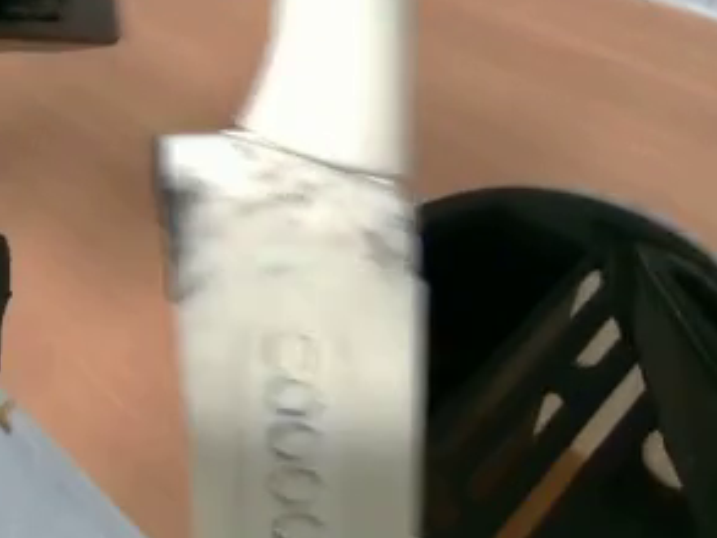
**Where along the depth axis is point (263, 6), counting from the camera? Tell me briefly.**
Roughly 0.798 meters from the viewpoint.

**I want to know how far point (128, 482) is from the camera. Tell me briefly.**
Roughly 0.451 meters.

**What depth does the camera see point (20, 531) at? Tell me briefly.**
It's 1.310 meters away.

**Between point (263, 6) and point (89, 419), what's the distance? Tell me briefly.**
About 0.483 meters.

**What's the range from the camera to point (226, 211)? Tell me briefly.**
0.148 meters, roughly.

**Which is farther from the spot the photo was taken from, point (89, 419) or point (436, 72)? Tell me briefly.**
Point (436, 72), by depth.

